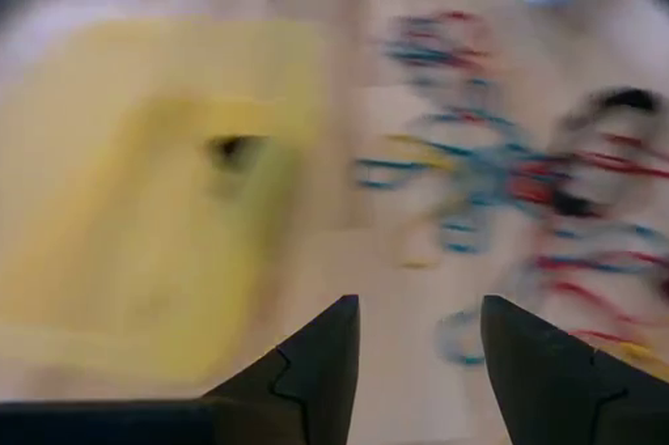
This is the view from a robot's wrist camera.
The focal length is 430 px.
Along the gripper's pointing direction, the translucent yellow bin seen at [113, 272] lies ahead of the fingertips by 0.138 meters.
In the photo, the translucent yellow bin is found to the left of the gripper.
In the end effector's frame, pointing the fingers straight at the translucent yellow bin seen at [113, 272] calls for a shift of 0.176 meters to the left and 0.052 meters down.
